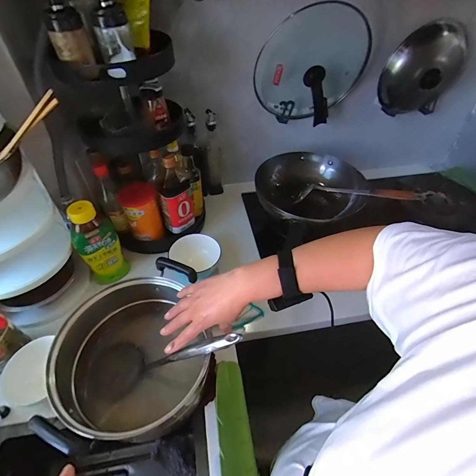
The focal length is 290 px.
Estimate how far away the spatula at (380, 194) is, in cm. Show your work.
Endpoints: (297, 196), (443, 193)
Physical span: about 39.0 cm
Span in pixels = sqrt((443 - 297)^2 + (196 - 193)^2) = 146 px
Depth = focal length * physical span / span in pixels = 290 * 39.0 / 146 = 77.5 cm
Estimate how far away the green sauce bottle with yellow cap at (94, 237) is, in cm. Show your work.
Endpoints: (72, 202), (119, 280)
Physical span: about 22.1 cm
Span in pixels = sqrt((119 - 72)^2 + (280 - 202)^2) = 91 px
Depth = focal length * physical span / span in pixels = 290 * 22.1 / 91 = 70.4 cm
